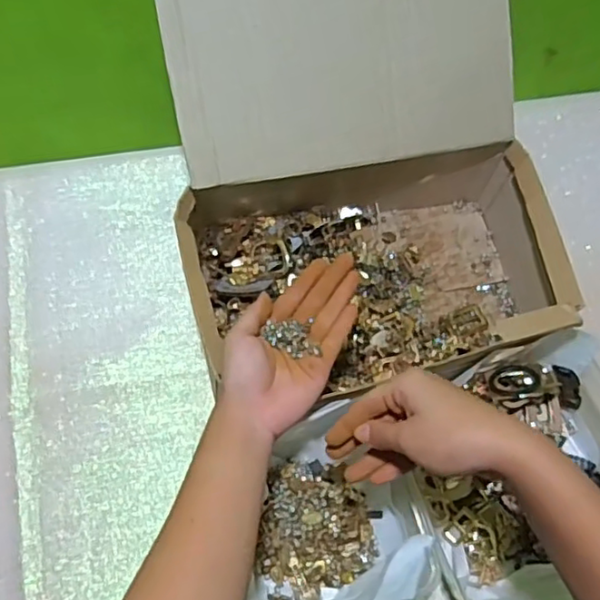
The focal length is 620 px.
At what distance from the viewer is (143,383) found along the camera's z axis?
587 mm

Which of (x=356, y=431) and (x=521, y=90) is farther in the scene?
(x=521, y=90)

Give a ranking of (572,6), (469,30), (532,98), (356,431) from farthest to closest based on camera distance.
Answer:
(532,98) > (572,6) > (469,30) > (356,431)

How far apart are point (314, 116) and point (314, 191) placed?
2.98 inches

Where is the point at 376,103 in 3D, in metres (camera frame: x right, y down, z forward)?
(0.072, -0.184, 0.588)

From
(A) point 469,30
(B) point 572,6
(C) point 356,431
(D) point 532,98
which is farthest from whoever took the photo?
(D) point 532,98

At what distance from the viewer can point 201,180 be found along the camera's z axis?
0.55 m

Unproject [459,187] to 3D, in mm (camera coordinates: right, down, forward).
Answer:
(174, -122, 678)

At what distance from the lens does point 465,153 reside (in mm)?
621

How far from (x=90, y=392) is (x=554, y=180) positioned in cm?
56.4

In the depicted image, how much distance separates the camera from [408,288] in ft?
2.08

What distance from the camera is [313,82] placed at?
57.9 centimetres

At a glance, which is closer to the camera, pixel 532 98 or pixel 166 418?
pixel 166 418

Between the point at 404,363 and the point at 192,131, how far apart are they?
0.908 ft

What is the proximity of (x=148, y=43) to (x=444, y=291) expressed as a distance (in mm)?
376

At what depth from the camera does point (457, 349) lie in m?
0.57

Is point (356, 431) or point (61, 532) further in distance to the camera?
point (61, 532)

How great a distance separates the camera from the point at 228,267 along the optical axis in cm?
61.6

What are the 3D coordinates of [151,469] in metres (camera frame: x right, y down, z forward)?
(-0.131, 0.150, 0.548)

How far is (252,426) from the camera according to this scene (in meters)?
0.43

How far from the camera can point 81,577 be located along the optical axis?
0.51 meters

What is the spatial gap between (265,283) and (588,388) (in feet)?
1.07

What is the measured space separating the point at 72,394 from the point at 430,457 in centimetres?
35.6
